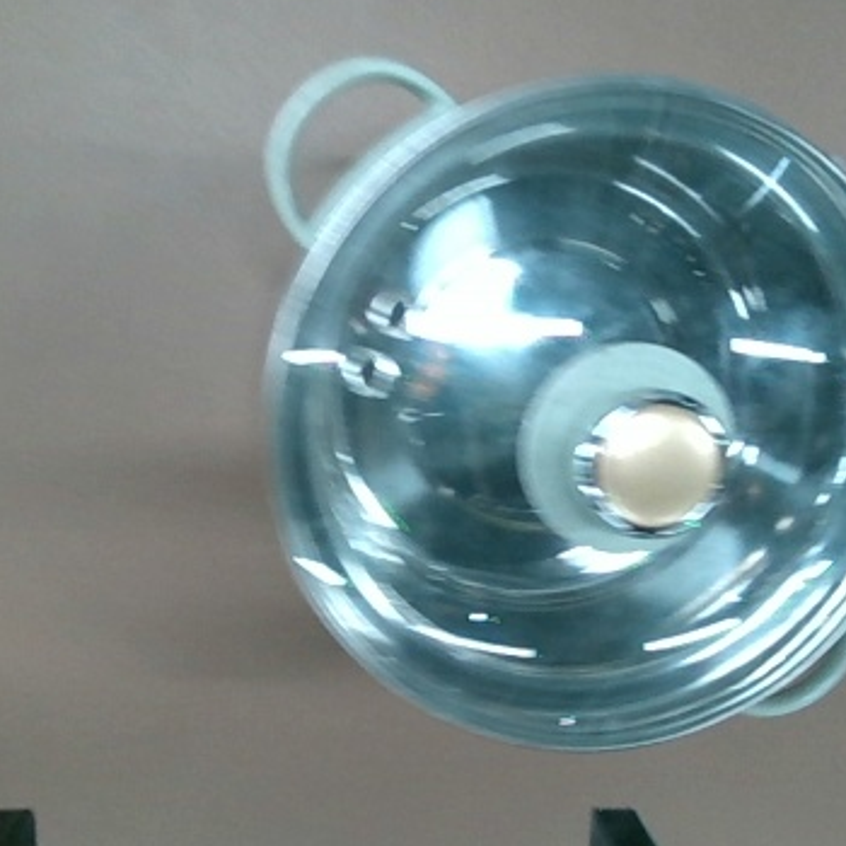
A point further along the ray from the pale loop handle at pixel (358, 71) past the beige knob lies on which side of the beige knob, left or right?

Right.

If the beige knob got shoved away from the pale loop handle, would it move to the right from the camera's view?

Yes.

